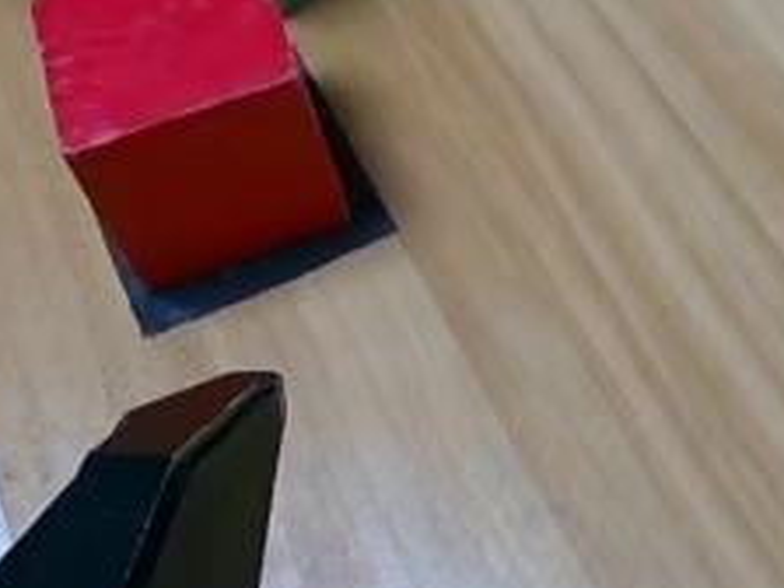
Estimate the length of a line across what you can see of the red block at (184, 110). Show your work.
Physical span ~ 3.9 cm
Endpoints: (68, 154), (301, 68)
Span in the image = sqrt((301 - 68)**2 + (154 - 68)**2) = 248 px
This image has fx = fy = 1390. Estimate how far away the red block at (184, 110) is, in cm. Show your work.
Distance from the camera = focal length * physical span / span in the image = 1390 * 3.9 / 248 = 21.9 cm
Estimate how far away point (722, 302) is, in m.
0.238
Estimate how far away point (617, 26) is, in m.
0.275
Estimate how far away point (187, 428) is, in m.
0.111
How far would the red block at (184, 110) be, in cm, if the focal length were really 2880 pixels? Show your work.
Distance from the camera = focal length * physical span / span in the image = 2880 * 3.9 / 248 = 45.3 cm
